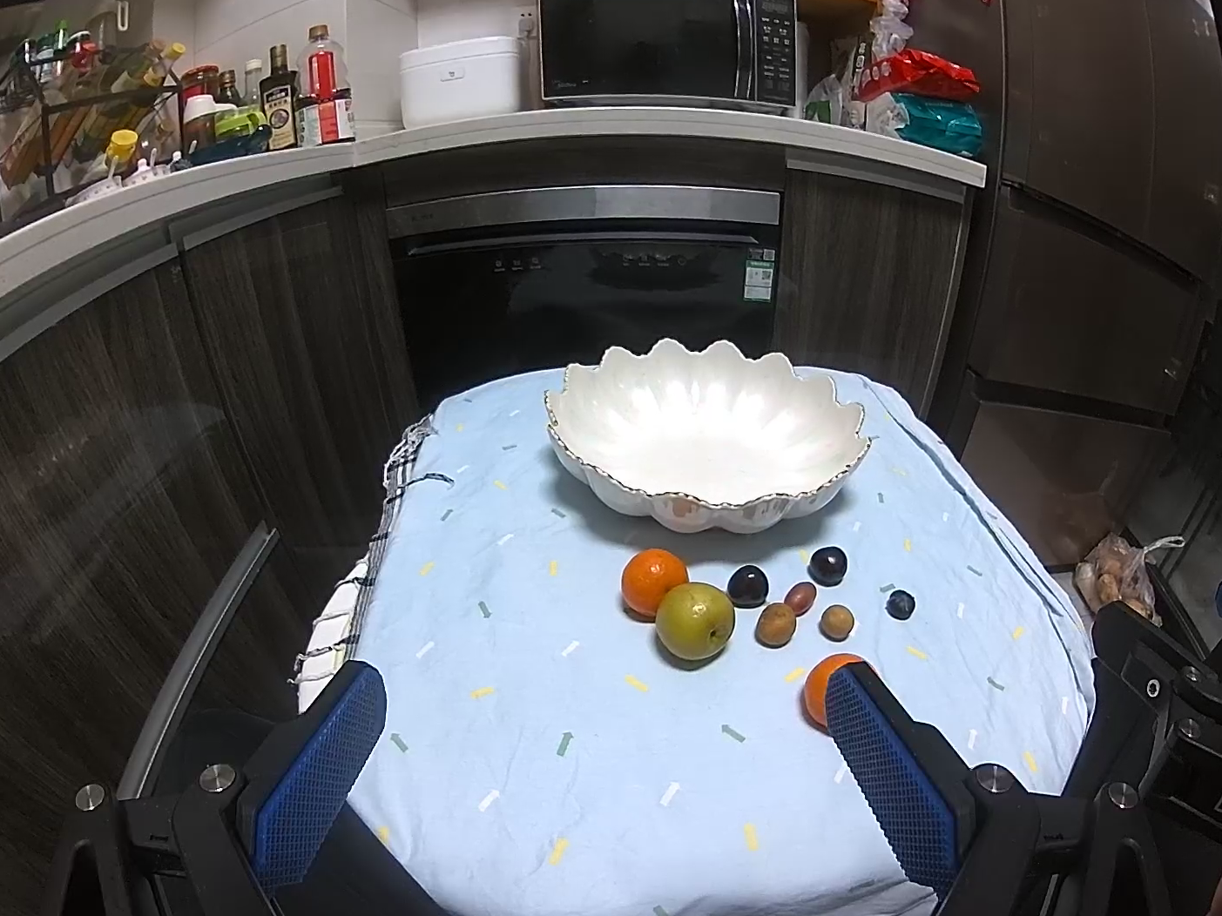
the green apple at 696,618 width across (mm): 46
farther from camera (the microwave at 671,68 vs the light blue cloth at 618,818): microwave
